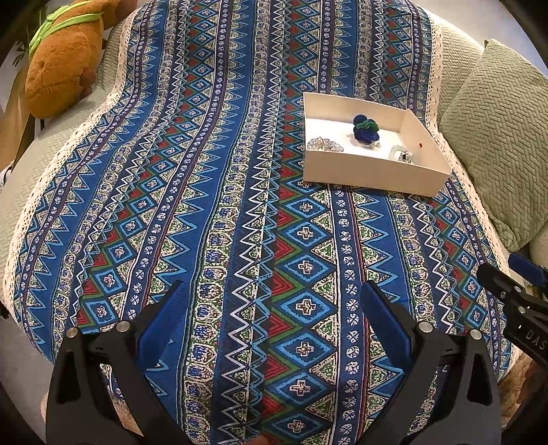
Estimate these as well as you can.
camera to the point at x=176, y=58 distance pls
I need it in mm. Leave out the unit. 319
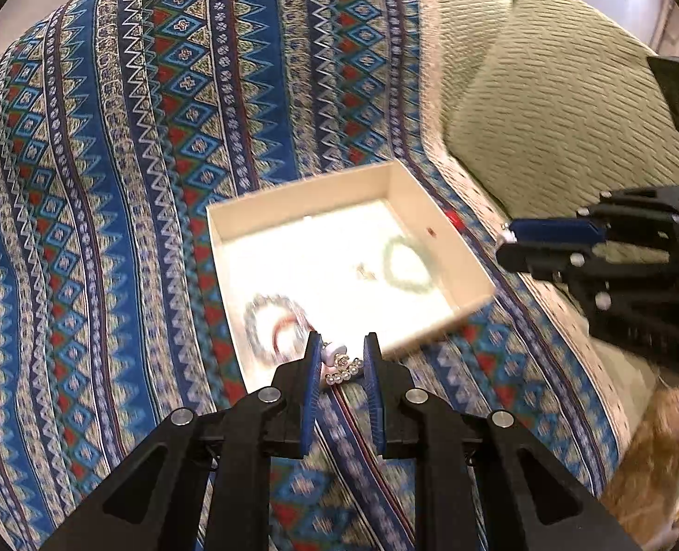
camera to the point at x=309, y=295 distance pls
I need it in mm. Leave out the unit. 260
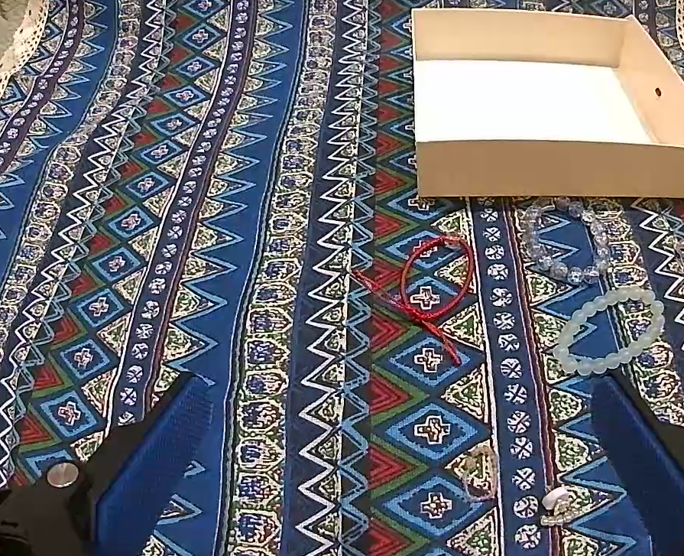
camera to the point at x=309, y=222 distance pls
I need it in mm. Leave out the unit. 302
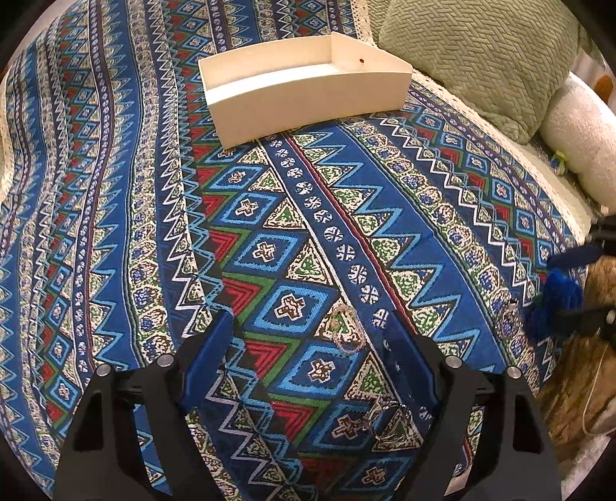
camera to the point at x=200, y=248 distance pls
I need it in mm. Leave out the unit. 143
